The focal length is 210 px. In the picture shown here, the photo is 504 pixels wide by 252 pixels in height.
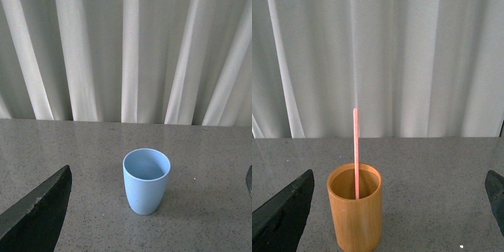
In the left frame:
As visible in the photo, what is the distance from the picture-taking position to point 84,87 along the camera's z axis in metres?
0.608

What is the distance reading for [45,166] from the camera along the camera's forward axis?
0.497 metres

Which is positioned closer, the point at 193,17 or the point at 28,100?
the point at 193,17

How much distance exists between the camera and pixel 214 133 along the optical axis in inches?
24.38

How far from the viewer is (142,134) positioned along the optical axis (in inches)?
24.06

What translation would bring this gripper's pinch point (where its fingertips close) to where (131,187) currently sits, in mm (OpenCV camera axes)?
(-5, 75, 234)

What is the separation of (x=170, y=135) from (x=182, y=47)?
24.2 cm

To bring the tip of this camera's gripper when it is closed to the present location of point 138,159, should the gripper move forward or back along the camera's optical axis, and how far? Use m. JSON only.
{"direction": "forward", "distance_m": 0.283}

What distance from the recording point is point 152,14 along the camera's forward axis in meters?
0.499

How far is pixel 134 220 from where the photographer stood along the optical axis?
0.370 m

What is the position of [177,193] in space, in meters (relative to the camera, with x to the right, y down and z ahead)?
(0.105, 0.138, 0.423)

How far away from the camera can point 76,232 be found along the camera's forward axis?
0.351m

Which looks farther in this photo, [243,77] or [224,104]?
[224,104]

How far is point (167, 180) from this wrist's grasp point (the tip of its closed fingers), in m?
0.255

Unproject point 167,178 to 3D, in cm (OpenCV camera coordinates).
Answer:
(6.8, 8.6, 33.6)

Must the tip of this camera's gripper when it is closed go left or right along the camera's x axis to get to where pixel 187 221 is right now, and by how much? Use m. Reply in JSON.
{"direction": "right", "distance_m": 0.096}

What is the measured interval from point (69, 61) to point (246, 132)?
56.1 centimetres

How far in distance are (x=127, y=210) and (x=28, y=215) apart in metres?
0.347

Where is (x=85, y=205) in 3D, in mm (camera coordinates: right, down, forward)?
(-76, 151, 399)

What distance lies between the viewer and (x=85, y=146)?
564 mm

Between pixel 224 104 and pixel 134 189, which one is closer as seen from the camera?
pixel 134 189

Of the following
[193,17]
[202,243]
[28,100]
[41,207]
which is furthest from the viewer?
[28,100]

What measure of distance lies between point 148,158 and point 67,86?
394mm

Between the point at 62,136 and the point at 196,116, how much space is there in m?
0.421

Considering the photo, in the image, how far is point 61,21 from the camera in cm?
51.4

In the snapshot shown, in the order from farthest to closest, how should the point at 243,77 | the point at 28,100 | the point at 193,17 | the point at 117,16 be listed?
the point at 28,100 > the point at 243,77 > the point at 117,16 > the point at 193,17

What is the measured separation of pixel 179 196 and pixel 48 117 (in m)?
0.471
